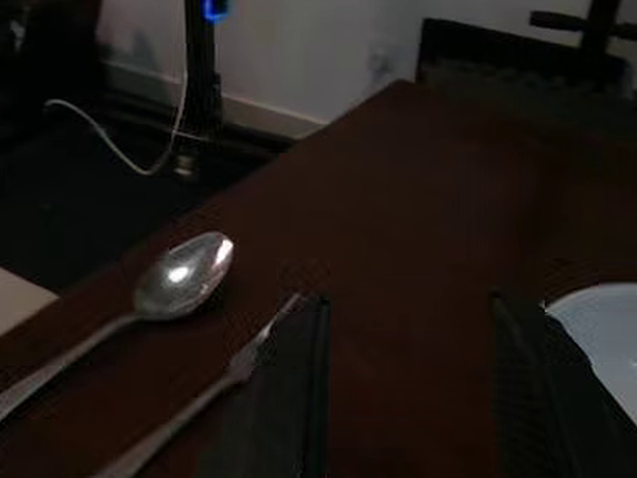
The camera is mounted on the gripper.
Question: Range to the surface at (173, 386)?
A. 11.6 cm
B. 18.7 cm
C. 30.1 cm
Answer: C

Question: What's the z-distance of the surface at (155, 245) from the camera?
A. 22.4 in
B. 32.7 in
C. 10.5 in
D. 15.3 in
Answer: D

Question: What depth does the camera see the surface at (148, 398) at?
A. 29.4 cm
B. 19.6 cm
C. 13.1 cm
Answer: A

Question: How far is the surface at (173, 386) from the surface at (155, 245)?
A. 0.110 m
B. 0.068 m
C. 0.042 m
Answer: A

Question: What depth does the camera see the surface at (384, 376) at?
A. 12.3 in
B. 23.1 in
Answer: A

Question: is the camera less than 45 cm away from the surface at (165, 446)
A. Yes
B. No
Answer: A

